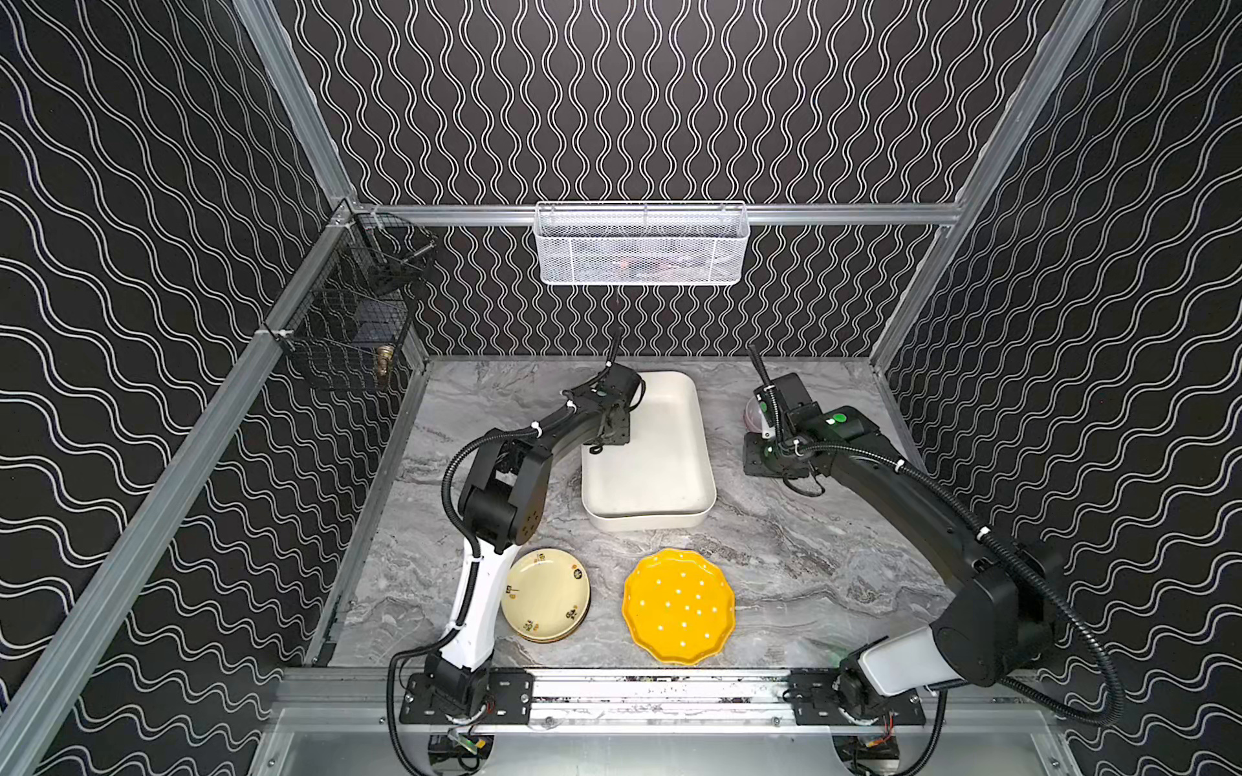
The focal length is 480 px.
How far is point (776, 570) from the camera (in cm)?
89.3
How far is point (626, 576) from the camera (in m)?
0.865
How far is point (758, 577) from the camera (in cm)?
88.1
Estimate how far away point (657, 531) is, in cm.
93.5
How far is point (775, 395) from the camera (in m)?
0.660
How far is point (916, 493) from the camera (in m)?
0.498
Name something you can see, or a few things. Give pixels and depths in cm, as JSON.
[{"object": "yellow dotted scalloped plate", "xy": [683, 590], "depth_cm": 85.9}]
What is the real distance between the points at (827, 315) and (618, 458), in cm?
61.4
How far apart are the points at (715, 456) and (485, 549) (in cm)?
59.2
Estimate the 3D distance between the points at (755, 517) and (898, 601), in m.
0.279
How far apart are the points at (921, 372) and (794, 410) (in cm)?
64.2
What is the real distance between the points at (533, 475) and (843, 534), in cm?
66.1
